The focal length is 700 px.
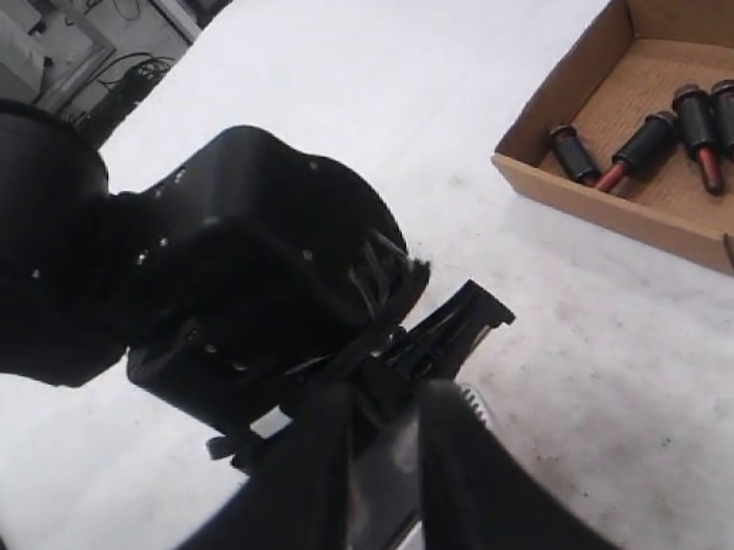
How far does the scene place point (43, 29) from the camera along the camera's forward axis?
10.373 ft

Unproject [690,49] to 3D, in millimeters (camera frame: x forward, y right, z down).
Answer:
(444, 210, -147)

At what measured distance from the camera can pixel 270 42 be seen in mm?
730

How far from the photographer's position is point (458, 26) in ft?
1.908

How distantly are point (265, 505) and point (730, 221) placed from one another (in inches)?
14.29

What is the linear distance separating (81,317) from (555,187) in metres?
0.269

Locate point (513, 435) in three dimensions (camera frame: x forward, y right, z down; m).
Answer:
(0.377, 0.079, 0.085)

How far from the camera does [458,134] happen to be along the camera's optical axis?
51.4 cm

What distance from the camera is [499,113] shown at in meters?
0.505

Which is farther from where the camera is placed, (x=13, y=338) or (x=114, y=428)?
(x=114, y=428)

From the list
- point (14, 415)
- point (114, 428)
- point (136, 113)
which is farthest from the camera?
point (136, 113)

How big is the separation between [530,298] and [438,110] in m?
0.195

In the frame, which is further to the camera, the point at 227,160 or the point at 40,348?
the point at 40,348

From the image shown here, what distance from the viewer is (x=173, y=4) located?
1913 millimetres

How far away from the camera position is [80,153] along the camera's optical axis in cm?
24.6

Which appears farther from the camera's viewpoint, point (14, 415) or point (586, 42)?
point (14, 415)

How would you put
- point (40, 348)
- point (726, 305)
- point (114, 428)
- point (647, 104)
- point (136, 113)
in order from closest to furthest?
point (40, 348) < point (726, 305) < point (647, 104) < point (114, 428) < point (136, 113)

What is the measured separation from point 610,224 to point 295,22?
1.497 ft

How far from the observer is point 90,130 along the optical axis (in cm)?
203.8

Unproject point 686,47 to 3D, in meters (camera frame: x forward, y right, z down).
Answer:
(0.446, 0.208, -0.148)

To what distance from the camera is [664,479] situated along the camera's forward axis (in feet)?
1.079

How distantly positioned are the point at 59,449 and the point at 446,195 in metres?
0.362

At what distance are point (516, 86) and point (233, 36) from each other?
0.398m
